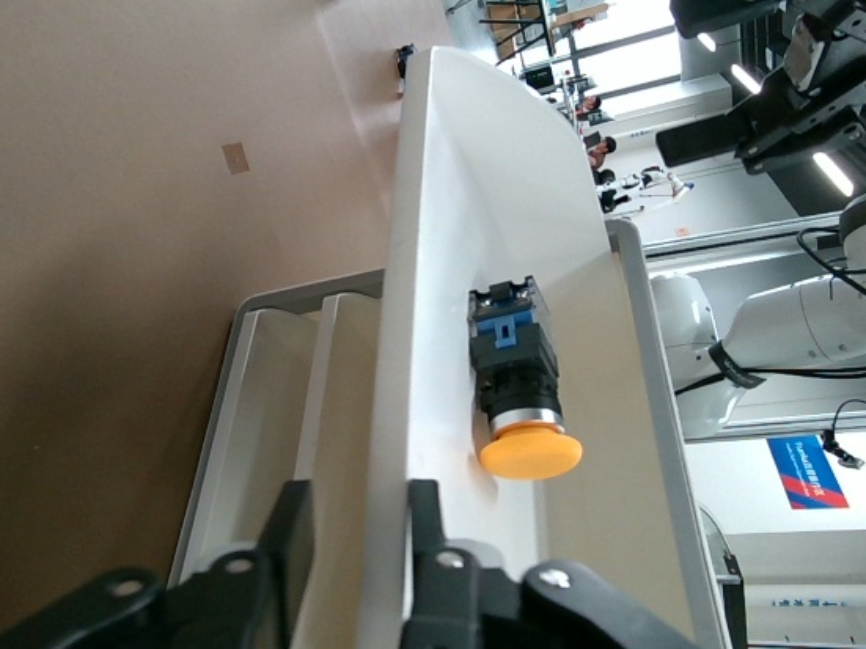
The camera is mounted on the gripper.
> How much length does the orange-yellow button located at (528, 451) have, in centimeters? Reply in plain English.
The span of the orange-yellow button located at (528, 451) along its longest direction is 3.9 centimeters.
